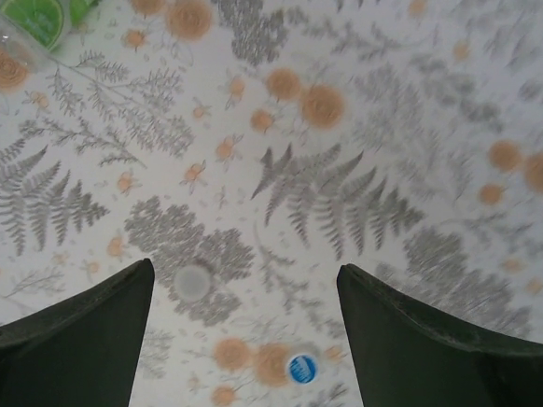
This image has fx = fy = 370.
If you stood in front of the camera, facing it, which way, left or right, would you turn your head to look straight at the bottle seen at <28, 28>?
right
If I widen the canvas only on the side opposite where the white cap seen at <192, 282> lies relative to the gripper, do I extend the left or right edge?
right
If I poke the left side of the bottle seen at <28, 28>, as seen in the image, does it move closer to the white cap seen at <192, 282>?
yes
